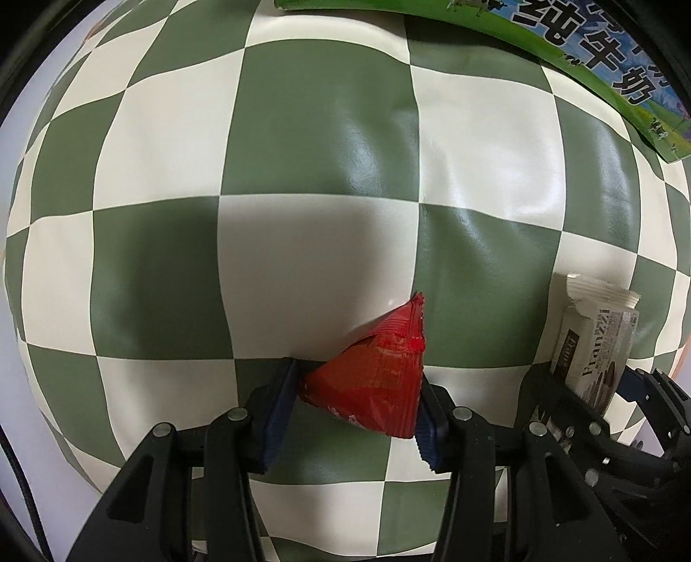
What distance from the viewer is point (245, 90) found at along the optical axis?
0.085 m

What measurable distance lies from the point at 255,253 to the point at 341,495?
14.2cm

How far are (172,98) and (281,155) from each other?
0.231ft

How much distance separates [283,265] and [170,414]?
0.338ft

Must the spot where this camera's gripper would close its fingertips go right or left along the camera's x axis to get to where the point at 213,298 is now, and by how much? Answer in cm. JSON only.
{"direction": "left", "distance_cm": 5.5}

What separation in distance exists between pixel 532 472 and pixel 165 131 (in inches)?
7.18

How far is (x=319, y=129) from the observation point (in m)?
0.091

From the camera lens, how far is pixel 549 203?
97mm

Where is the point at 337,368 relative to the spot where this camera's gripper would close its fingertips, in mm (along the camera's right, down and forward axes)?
(-2, -6, -33)

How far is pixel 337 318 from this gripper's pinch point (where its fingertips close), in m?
0.033

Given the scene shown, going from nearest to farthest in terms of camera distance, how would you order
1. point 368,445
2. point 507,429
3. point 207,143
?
point 507,429 → point 207,143 → point 368,445

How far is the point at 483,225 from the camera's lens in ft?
0.330

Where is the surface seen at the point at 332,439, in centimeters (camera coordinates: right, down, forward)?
(-0.6, 7.2, 11.7)

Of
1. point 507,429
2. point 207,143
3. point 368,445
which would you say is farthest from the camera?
point 368,445

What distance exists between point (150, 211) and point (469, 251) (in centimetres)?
14.0

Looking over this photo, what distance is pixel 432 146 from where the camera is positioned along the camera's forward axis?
9.4 centimetres

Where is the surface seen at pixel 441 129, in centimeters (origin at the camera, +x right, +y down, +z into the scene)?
(4.1, -7.0, 9.2)

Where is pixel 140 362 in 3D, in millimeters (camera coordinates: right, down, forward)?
(-105, 36, 104)

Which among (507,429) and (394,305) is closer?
(507,429)

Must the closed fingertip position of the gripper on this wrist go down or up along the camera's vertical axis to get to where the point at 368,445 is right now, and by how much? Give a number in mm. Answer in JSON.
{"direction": "down", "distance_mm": 43}

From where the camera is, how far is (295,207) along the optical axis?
0.097 metres

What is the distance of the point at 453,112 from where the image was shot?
90 millimetres

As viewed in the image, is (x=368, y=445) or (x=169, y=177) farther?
(x=368, y=445)

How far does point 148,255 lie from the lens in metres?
0.093

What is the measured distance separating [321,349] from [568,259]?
136 millimetres

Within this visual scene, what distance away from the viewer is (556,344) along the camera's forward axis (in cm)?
11.1

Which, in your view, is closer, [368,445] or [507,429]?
[507,429]
